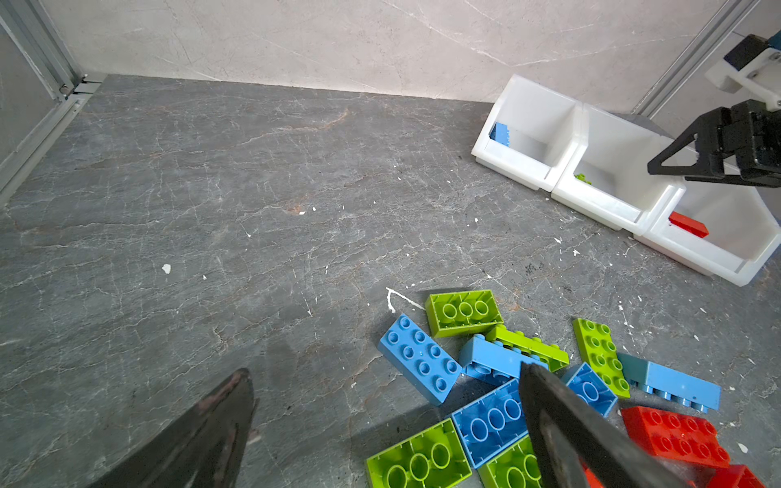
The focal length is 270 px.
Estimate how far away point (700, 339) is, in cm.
30.7
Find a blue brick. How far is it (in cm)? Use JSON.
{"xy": [419, 358], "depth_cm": 22.0}
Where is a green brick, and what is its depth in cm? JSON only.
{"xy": [465, 312], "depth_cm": 25.7}
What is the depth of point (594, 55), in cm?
58.9
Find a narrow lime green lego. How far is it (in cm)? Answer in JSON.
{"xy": [427, 461], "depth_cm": 17.9}
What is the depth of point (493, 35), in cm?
51.1
